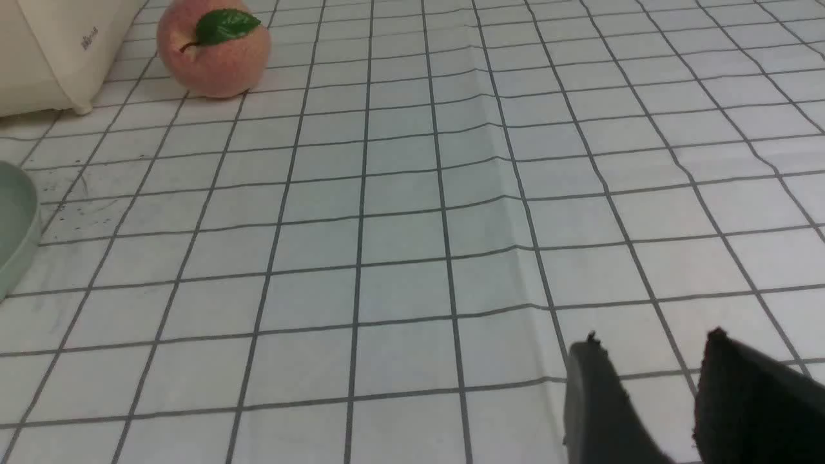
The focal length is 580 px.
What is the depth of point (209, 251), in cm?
33.2
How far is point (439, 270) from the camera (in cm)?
30.8
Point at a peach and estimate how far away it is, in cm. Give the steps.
Pixel: (219, 69)
Edge pixels: (158, 48), (269, 48)
Apparent span = 269 - 158 = 111 px
Actual span ~ 7.6 cm
Depth = focal length * actual span / apparent span = 580 * 7.6 / 111 = 39.7 cm
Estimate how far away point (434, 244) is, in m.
0.32
